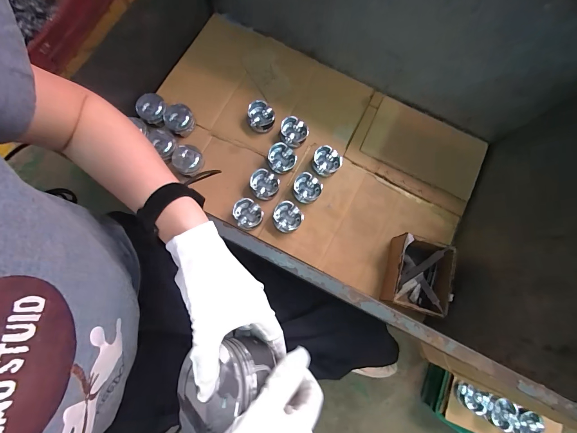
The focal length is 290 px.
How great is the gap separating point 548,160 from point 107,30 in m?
1.678

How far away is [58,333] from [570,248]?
2.482 ft

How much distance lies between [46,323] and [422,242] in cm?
81.2

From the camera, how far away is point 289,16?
0.929 meters

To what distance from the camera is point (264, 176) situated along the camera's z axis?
0.861 meters

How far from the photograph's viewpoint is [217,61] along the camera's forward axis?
0.935 metres

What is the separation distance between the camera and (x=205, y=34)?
3.165 feet

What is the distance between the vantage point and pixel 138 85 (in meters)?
1.292

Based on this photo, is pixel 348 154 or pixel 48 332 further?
pixel 348 154

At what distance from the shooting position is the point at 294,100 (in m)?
0.952

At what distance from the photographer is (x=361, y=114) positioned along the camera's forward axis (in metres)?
0.952

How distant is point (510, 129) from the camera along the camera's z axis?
86.4cm

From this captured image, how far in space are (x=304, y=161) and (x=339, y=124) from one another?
17.7 centimetres

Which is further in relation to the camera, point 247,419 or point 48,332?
point 247,419

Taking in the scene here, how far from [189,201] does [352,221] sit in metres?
0.658

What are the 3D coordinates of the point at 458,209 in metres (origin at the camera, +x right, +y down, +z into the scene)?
(0.525, -0.022, 0.891)

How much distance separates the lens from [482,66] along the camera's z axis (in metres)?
0.736

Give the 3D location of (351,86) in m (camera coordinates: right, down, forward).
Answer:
(0.214, -0.440, 0.976)

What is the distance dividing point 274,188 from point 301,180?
85 millimetres

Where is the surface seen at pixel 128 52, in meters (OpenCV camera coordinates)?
(-0.684, -0.699, 1.234)

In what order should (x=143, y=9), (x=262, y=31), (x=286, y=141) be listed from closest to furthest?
(x=286, y=141) < (x=262, y=31) < (x=143, y=9)

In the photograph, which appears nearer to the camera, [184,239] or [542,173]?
[184,239]

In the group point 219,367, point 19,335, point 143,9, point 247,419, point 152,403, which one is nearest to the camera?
point 19,335
